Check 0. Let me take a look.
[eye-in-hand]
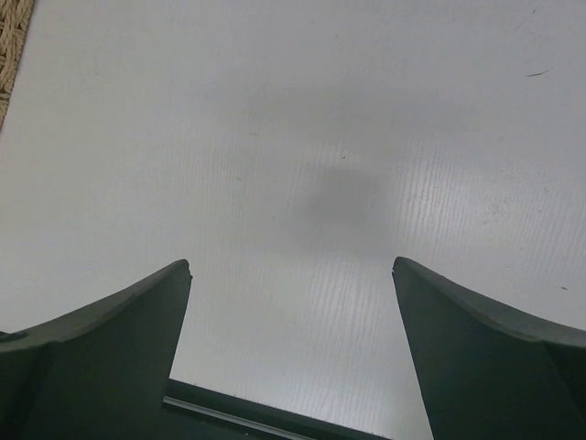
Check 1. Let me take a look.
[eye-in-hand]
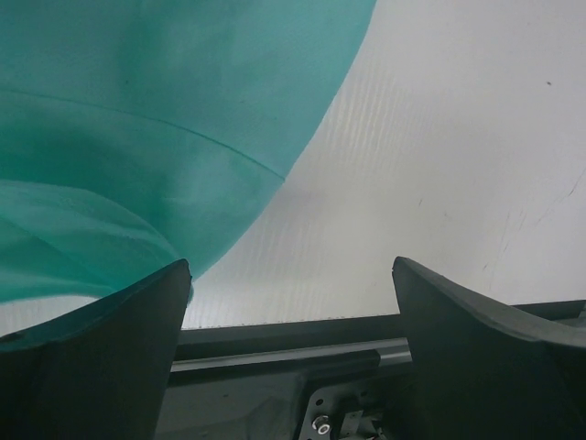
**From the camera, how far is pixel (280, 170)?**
0.194 metres

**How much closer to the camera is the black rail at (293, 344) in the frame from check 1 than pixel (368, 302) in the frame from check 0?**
0.078 metres

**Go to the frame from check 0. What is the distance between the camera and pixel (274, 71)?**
0.313 metres

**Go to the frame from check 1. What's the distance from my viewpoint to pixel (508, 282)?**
0.312 metres

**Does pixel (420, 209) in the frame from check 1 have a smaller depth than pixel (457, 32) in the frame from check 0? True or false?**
true

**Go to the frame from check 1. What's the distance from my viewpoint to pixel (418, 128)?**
0.215 metres

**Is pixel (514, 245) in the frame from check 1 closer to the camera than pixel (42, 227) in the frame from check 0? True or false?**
true

